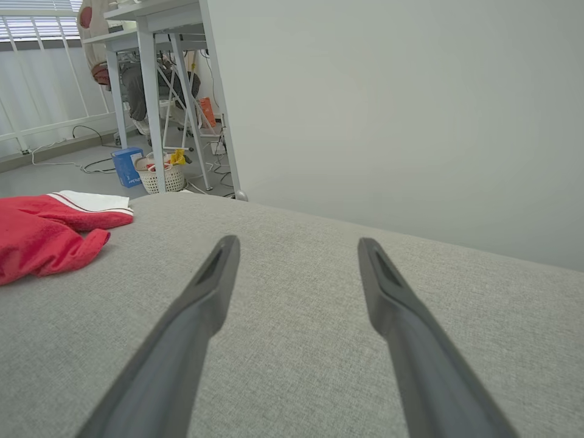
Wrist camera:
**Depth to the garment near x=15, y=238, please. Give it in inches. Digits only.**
13

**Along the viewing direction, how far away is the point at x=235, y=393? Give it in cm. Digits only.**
20

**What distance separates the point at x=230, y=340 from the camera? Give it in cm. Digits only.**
24

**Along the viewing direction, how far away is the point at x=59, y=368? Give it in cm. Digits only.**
23

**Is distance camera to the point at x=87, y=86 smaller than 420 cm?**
Yes

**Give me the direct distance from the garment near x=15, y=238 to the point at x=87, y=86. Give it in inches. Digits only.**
123

